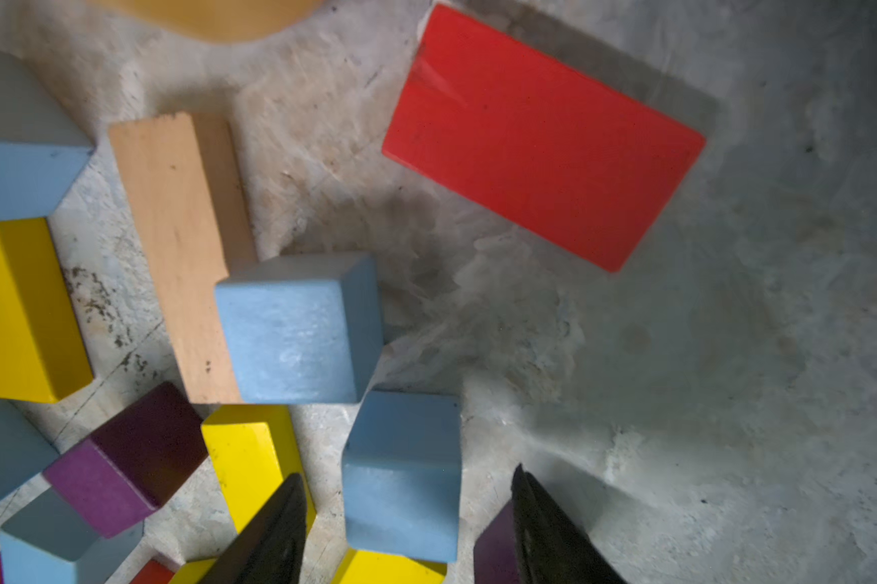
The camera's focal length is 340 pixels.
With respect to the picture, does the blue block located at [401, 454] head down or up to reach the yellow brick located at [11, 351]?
up
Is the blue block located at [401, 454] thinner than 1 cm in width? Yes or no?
no
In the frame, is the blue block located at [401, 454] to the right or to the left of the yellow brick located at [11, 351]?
right
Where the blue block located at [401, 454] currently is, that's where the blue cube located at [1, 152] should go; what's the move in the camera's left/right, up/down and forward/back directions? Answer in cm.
right: 9.5; down: 6.9; forward: 0.5
